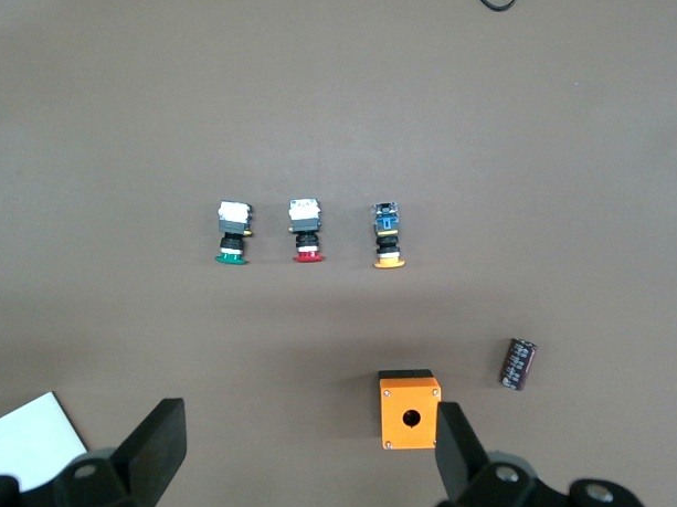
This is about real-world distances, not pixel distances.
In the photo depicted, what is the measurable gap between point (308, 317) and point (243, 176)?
0.21 metres

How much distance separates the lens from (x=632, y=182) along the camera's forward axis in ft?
1.80

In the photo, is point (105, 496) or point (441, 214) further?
point (441, 214)

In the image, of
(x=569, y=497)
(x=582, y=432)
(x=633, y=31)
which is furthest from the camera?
(x=582, y=432)

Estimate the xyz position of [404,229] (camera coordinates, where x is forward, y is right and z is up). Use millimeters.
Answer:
(561, 87, 32)

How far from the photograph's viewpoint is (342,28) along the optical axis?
543 mm

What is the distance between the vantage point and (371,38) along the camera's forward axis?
0.54m

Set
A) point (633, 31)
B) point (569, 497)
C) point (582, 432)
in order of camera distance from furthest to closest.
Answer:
point (582, 432) > point (633, 31) > point (569, 497)

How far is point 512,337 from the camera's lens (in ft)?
1.86

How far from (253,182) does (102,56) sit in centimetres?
25.4

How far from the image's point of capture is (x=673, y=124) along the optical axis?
0.54 m

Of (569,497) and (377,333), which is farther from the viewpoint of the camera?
(377,333)

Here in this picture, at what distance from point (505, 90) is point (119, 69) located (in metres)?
0.50

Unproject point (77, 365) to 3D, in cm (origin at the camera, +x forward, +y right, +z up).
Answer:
(58.8, -36.0, -15.4)

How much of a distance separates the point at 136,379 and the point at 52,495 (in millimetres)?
539

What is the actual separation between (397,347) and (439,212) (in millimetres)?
188

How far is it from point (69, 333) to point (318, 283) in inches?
13.80

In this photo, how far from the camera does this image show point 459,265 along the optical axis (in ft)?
1.85

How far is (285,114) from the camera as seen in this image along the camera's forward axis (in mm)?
554

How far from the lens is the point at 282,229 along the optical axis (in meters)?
0.57

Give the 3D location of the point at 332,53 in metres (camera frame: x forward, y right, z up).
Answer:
(0.546, -0.007, 0.256)

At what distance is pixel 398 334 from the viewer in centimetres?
57.2

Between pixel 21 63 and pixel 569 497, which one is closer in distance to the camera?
pixel 569 497
